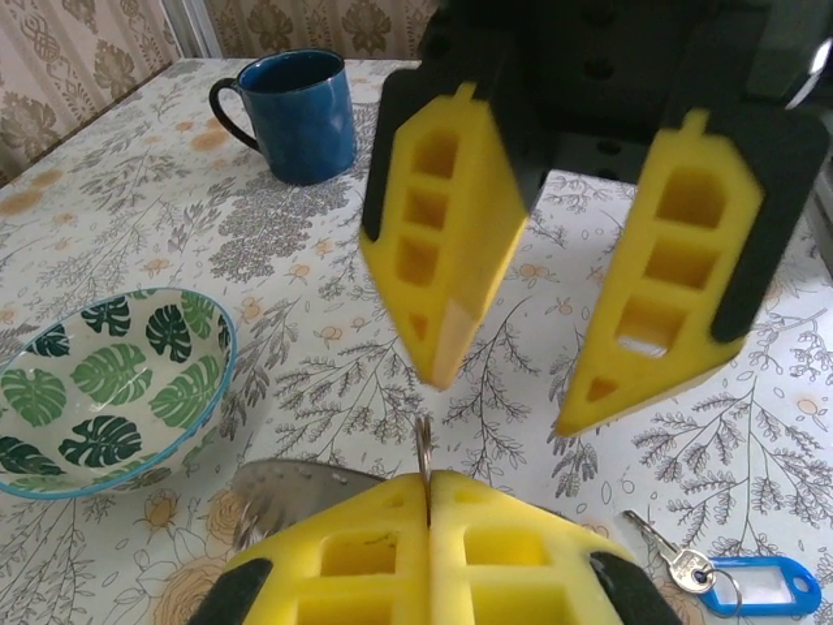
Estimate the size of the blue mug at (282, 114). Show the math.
Actual size ≈ 11.2 cm
Opposite edges: (272, 55), (294, 183)
Size in the image = √((294 - 272)² + (183 - 55)²) = 130 px
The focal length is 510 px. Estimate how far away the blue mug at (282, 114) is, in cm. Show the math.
Depth = focal length · actual size / size in the image = 510 · 11.2 / 130 = 43.9 cm
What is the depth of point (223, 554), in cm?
23.7
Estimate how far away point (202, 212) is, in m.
0.433
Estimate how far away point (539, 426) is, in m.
0.269
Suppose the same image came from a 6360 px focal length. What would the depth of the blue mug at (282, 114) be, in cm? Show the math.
Depth = focal length · actual size / size in the image = 6360 · 11.2 / 130 = 547.9 cm
